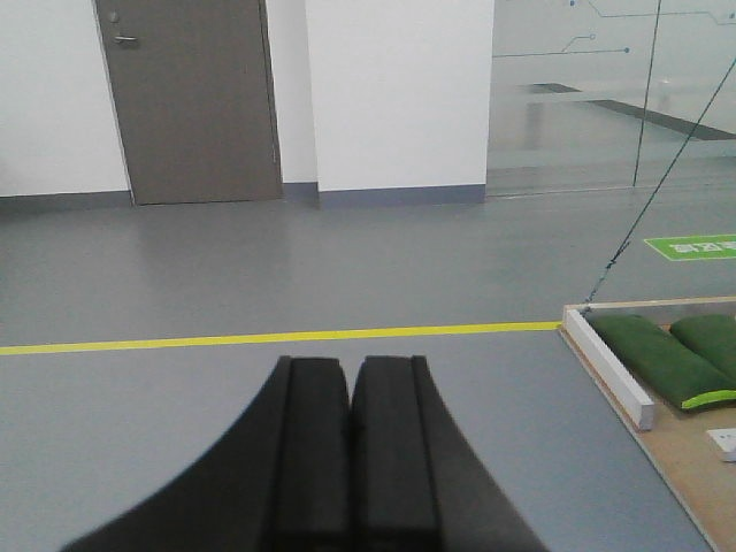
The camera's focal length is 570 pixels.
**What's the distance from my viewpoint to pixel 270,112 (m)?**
3.329 metres.

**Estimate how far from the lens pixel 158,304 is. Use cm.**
223.7 centimetres.

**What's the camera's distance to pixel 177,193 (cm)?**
349.9 centimetres.

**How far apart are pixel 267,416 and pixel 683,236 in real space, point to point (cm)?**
296.8 centimetres.

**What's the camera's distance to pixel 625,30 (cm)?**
309.4 centimetres.

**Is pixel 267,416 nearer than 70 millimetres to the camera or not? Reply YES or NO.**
NO.

